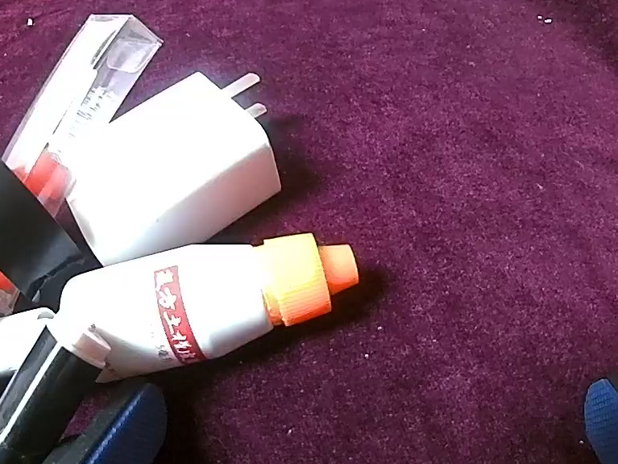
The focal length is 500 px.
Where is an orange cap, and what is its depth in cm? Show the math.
Position in the image: (302, 273)
Edge pixels: (264, 284), (356, 268)
Apparent size = sqrt((356 - 264)**2 + (284 - 268)**2) = 93 px
Real size ~ 2.2 cm
Distance = focal length * real size / apparent size = 500 * 2.2 / 93 = 11.8 cm
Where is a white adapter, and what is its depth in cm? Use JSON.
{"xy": [177, 168], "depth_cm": 12.0}
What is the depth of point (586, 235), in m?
0.14
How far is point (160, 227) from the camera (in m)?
0.12
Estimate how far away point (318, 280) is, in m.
0.11
